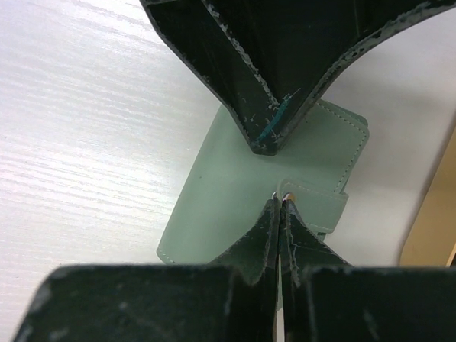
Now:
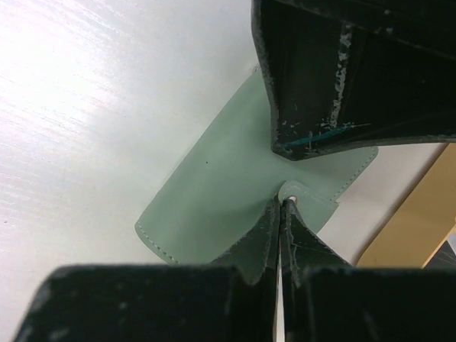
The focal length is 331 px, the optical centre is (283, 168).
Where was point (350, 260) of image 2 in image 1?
[394, 259]
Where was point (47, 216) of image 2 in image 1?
[87, 254]
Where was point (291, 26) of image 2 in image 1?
[193, 22]
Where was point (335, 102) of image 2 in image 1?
[257, 77]
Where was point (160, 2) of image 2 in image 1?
[139, 59]
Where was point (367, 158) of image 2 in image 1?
[360, 140]
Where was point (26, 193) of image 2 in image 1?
[68, 236]
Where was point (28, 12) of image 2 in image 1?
[48, 94]
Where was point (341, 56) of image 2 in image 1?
[222, 27]
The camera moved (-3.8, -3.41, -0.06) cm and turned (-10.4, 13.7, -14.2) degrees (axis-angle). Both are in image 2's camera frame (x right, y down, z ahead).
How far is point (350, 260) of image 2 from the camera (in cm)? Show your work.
In image 1: (394, 259)
Lens distortion: small
With the camera's turn undone = (394, 259) rotated by (10.4, -13.7, 14.2) degrees = (293, 208)
Shift in x = 293 - 350 = -57 px
Pixels from centre = 293 - 283 = 10 px
Depth = (focal length * move right - pixels from centre * move ahead) / shift = (331 * (-3.8) - 10 * (-0.06)) / (-57) = (-1257.8 - (-0.6)) / (-57) = -1257.2 / (-57) = 22.1 cm
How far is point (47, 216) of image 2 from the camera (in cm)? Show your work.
In image 1: (87, 254)
Lens distortion: small
With the camera's turn undone = (87, 254) rotated by (10.4, -13.7, 14.2) degrees = (-46, 133)
Shift in x = -46 - 47 = -93 px
Pixels from centre = -46 - 283 = -329 px
Depth = (focal length * move right - pixels from centre * move ahead) / shift = (331 * (-3.8) - (-329) * (-0.06)) / (-93) = (-1257.8 - 19.74) / (-93) = -1277.54 / (-93) = 13.7 cm
